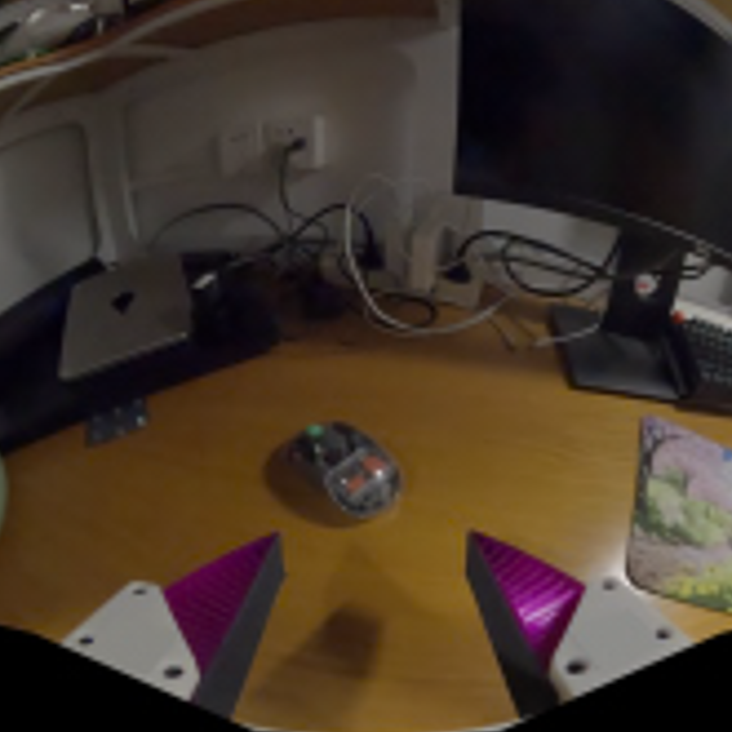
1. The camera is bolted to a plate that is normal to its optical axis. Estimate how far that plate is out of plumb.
~36°
